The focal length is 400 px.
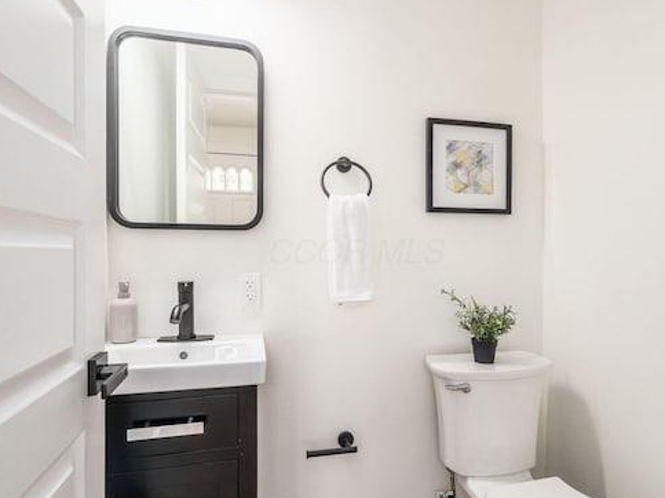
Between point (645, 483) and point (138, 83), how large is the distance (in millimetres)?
2148

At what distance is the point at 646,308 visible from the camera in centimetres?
124

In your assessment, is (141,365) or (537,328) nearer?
(141,365)

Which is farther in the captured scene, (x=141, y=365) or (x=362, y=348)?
(x=362, y=348)

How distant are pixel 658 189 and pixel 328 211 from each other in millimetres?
1087

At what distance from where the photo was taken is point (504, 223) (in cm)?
167

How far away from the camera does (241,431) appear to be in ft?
3.91

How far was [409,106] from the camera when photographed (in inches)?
62.4

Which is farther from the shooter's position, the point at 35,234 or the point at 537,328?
the point at 537,328

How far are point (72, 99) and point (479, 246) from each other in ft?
4.76

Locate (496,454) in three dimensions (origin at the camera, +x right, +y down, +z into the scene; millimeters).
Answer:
(585, 730, 1369)

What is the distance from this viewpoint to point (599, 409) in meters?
1.40

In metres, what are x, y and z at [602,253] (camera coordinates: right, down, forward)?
(1.00, 0.02, 1.40)

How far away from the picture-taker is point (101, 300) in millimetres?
799

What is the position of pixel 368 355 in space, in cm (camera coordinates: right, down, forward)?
(15, 42, 155)

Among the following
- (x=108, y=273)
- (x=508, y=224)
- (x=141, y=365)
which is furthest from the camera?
(x=508, y=224)

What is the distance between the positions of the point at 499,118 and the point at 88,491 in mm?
1791

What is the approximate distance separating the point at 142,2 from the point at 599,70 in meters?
1.66

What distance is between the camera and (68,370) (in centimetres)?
67

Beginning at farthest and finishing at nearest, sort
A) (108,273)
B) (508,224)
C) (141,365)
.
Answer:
(508,224)
(108,273)
(141,365)

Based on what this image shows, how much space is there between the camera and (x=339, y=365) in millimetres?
1526

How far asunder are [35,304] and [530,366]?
56.0 inches

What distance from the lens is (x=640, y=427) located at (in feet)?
4.08
